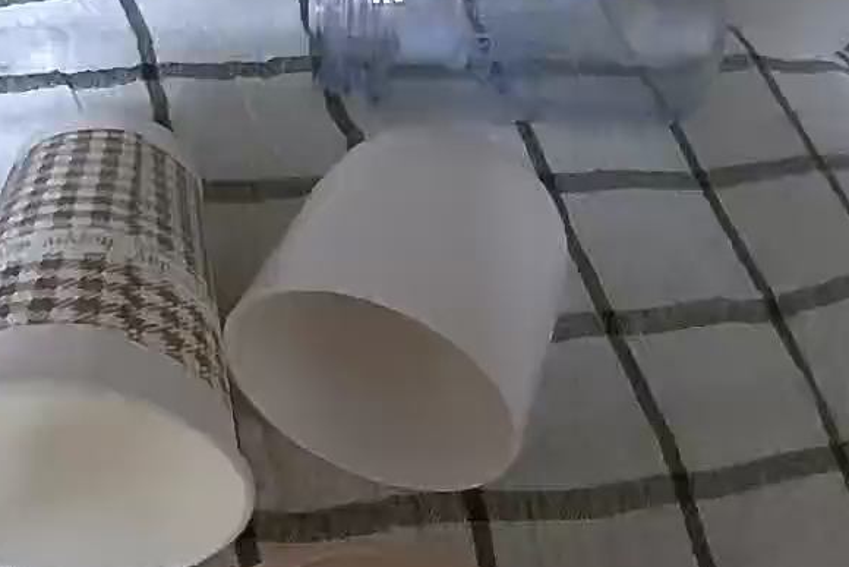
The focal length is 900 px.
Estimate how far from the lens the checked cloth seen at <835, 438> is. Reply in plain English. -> The checked cloth seen at <835, 438> sits 241 mm from the camera.
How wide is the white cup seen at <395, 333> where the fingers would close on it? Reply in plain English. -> From the image, the width of the white cup seen at <395, 333> is estimated at 61 mm.
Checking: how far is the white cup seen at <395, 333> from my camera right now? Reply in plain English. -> By my estimate, the white cup seen at <395, 333> is 170 mm from the camera.
